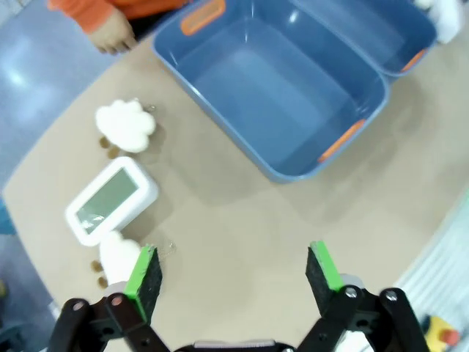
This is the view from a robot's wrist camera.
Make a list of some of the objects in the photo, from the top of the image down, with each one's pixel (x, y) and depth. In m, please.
white plush keychain: [124, 126], 0.370 m
white digital timer: [123, 189], 0.338 m
white plush keychain: [119, 256], 0.320 m

